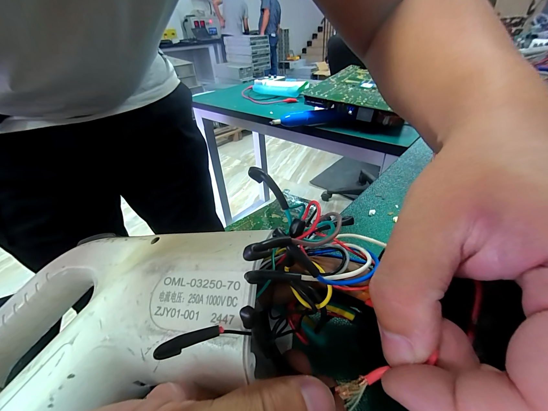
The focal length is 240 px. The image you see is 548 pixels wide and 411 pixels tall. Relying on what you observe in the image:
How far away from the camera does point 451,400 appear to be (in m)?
0.063

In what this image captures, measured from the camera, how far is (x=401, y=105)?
192 millimetres

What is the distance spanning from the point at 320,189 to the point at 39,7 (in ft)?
5.192

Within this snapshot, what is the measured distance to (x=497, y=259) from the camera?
2.81 inches

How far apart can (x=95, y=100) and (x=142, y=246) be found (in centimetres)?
29.4

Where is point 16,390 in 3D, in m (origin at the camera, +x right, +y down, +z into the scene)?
(-0.126, 0.091, 0.116)

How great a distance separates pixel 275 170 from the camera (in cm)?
204.8

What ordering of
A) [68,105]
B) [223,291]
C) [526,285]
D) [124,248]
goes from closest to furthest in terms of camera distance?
[526,285] < [223,291] < [124,248] < [68,105]

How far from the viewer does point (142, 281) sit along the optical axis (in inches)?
4.50

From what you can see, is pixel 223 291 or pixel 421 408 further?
pixel 223 291

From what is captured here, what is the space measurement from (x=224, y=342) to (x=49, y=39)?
0.281 meters

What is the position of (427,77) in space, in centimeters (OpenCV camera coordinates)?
(10.6, -8.8, 16.3)

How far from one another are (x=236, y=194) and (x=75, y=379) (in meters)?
1.694

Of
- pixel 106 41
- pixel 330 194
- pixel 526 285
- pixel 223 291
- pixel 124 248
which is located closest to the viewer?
pixel 526 285

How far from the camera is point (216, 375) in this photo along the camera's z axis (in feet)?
0.293

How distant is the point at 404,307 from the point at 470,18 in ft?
0.745

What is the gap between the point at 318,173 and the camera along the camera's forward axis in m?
1.921

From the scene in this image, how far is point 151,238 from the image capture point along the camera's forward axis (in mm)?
147

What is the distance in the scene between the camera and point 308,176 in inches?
75.25

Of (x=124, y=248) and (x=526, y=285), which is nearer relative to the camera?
(x=526, y=285)

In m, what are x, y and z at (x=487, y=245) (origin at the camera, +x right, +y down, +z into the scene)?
(0.068, 0.013, 0.075)

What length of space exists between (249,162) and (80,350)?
6.990ft

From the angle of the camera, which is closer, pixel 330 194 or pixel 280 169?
pixel 330 194
